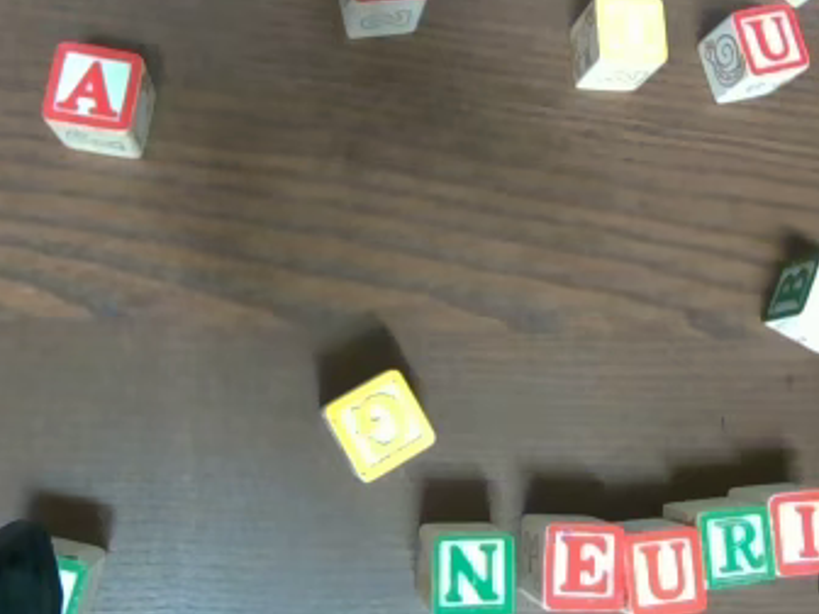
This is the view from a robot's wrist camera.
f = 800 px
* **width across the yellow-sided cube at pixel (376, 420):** 3 centimeters.
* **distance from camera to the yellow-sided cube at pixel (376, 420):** 28 centimeters.
